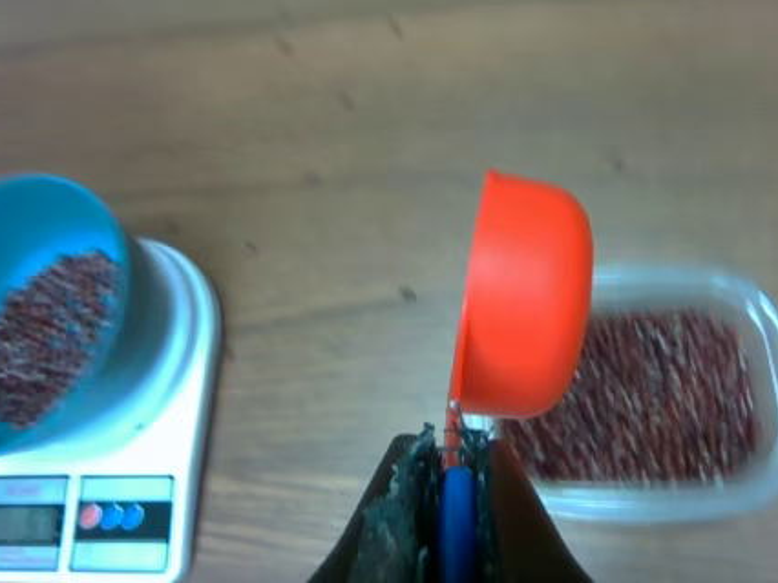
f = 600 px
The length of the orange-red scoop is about 5.5cm.
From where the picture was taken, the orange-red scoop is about 12.8cm away.
